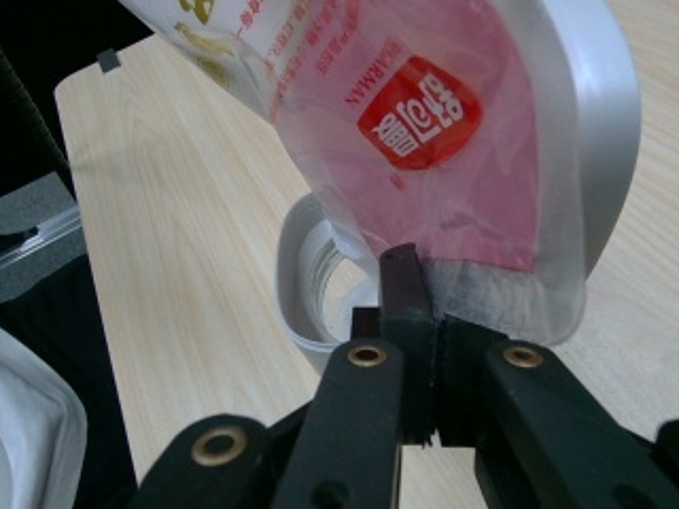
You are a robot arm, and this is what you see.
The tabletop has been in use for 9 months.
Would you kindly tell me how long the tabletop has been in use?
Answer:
9 months
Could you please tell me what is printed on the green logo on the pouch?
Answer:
The logo is red, not green, with white characters.
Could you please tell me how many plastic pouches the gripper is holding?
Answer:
The gripper is holding one plastic pouch.
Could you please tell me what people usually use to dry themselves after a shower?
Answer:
A towel
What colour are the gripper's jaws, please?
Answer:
Black
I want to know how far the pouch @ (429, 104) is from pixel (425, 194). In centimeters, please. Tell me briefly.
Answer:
Around 2.4 centimetres, point to point.
